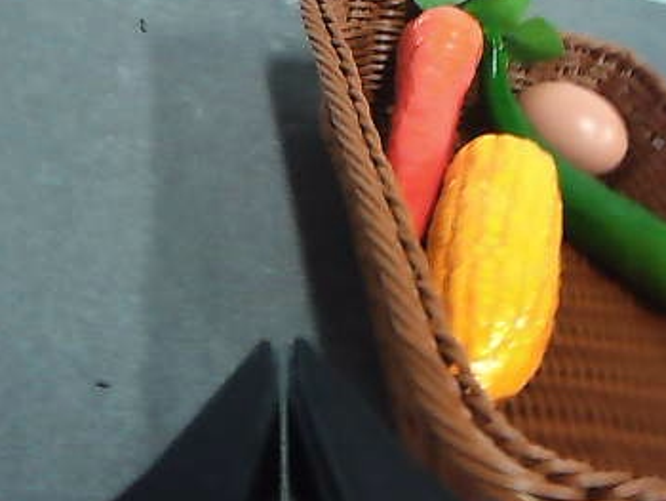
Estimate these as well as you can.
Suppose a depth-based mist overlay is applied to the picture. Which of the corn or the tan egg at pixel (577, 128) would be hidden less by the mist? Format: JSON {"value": "the corn"}
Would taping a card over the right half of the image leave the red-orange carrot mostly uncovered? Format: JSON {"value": "no"}
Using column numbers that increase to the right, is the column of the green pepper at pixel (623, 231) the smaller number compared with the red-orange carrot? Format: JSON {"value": "no"}
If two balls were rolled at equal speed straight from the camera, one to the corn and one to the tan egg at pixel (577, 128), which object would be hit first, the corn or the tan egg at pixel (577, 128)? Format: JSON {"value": "the corn"}
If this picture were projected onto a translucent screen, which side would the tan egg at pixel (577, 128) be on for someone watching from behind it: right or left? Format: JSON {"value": "left"}
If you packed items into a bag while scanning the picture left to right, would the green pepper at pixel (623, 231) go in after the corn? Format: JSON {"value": "yes"}
